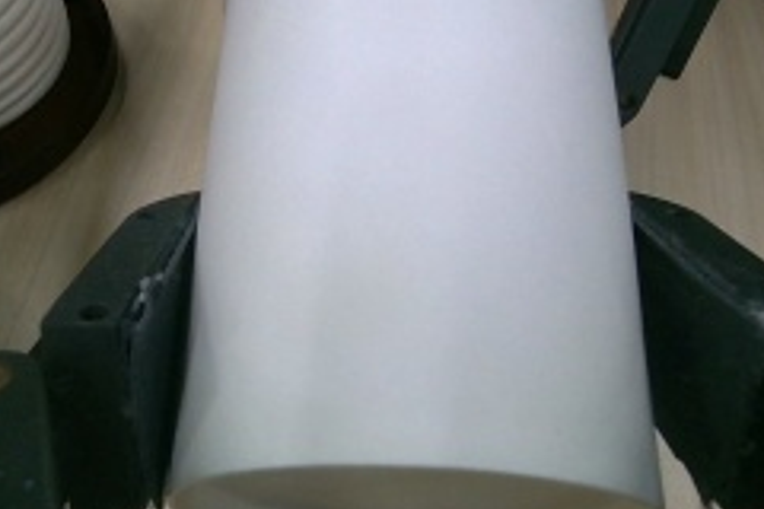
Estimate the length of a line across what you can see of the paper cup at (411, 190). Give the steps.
Physical size ≈ 4.9 cm
Opposite edges: (205, 190), (625, 190)
Size in the image = 625 - 205 = 420 px
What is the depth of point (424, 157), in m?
0.07
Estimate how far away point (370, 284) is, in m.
0.07
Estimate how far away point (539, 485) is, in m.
0.06
